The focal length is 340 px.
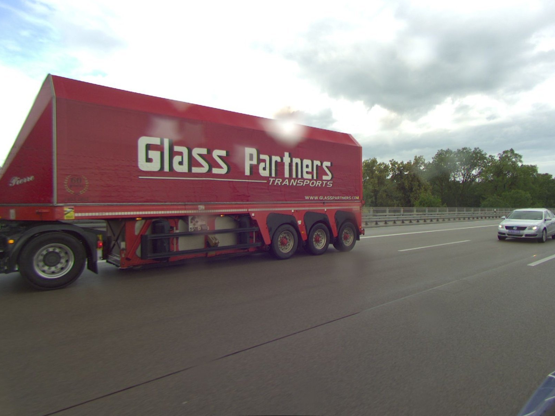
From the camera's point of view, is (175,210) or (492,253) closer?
(175,210)

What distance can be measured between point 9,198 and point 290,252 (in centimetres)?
638

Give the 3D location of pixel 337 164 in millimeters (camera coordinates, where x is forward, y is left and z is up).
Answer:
(11108, -1951, 1372)

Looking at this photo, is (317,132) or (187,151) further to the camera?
(317,132)

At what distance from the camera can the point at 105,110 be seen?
6651mm

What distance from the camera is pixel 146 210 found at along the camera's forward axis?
23.7ft

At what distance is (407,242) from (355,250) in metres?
3.82

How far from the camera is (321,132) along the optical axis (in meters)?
10.9

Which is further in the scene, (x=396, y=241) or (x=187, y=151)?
(x=396, y=241)

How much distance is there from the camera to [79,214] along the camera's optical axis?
6518 millimetres

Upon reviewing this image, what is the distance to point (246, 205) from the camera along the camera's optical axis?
8.76 meters

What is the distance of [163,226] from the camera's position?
25.9ft

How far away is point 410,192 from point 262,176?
68810 mm

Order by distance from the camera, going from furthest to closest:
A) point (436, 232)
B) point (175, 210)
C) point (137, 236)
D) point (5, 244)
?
point (436, 232) > point (137, 236) > point (175, 210) > point (5, 244)

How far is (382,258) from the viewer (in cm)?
946

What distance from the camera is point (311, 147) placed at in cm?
1032

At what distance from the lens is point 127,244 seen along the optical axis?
7.51m

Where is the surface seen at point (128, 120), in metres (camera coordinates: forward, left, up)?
(6.93, 2.98, 1.70)

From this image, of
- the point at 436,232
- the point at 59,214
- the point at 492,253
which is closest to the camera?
the point at 59,214

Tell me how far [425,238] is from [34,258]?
14435mm

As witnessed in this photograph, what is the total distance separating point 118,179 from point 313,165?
5557 mm

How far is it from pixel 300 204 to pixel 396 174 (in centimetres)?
6979

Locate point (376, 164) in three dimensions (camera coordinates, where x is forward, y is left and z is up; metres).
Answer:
(79.53, -22.99, 9.63)
